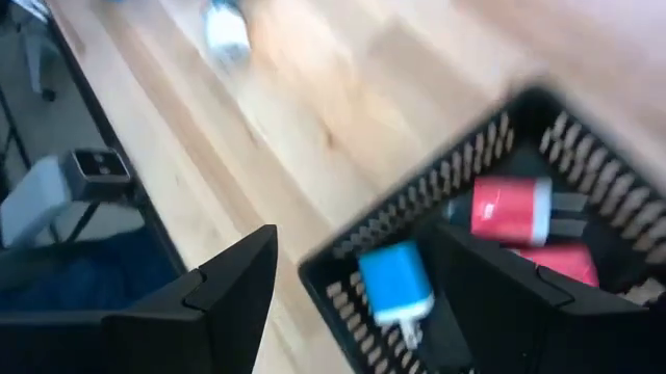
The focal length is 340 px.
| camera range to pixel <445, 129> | 22 centimeters. |
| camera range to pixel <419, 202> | 19 centimeters. |
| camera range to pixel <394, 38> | 24 centimeters. |
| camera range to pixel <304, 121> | 27 centimeters. |
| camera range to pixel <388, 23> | 24 centimeters. |
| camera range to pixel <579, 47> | 19 centimeters. |
